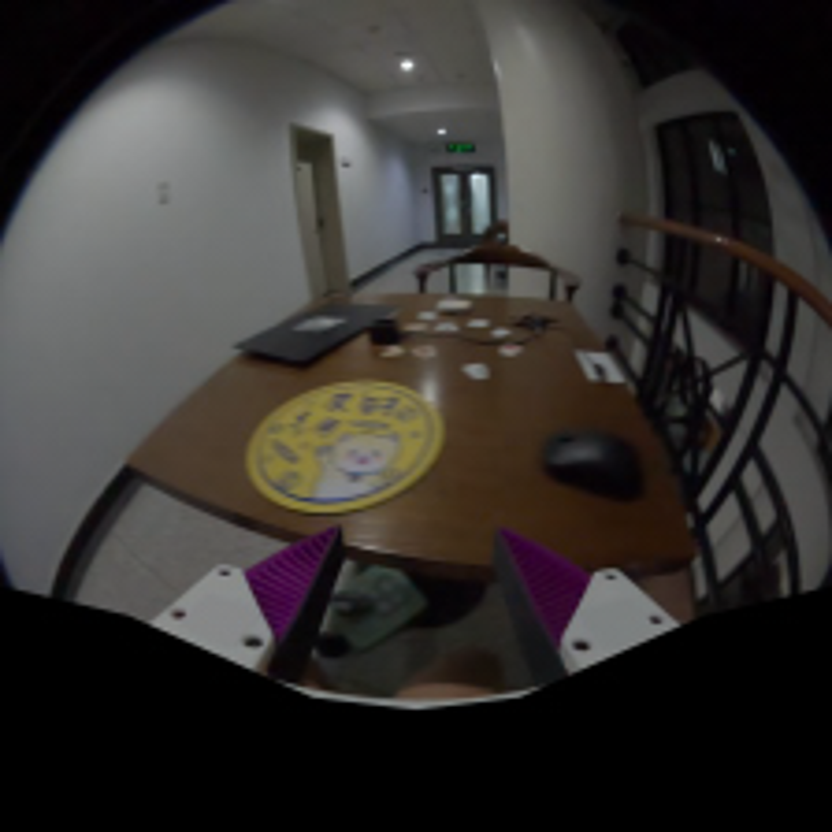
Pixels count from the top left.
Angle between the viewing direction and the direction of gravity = 55°
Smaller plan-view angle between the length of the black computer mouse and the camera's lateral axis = 24°
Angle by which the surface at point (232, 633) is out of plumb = 60°
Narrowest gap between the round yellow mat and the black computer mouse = 10.4 centimeters
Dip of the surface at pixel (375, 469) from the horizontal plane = 0°
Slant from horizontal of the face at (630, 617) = 30°
